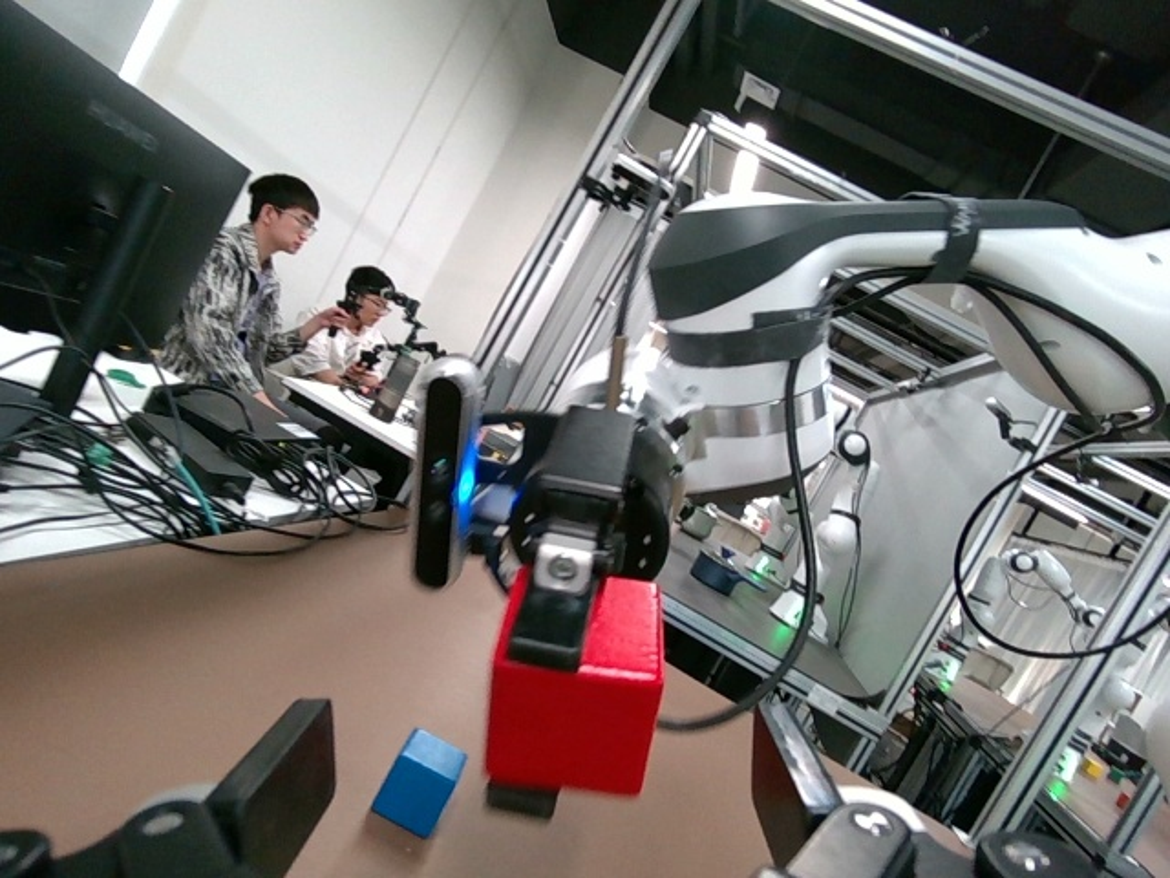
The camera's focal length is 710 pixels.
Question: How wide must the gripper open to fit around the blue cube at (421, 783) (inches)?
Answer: 1.9 in

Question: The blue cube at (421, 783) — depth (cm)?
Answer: 51.7 cm

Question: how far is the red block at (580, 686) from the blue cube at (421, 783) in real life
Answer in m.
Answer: 0.351 m

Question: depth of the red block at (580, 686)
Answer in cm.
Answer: 23.4 cm

